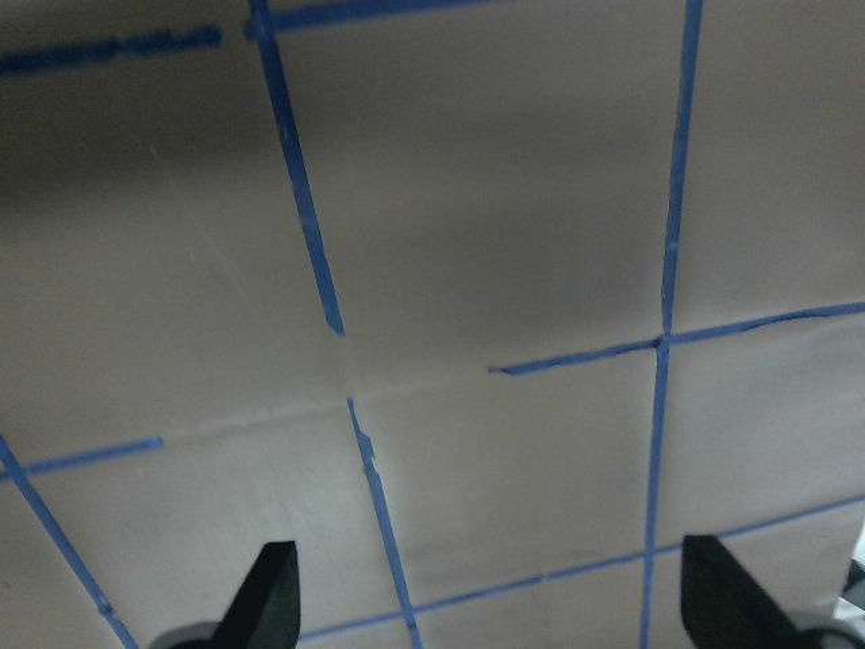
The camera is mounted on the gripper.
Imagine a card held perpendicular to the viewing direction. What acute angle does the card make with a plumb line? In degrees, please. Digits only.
64
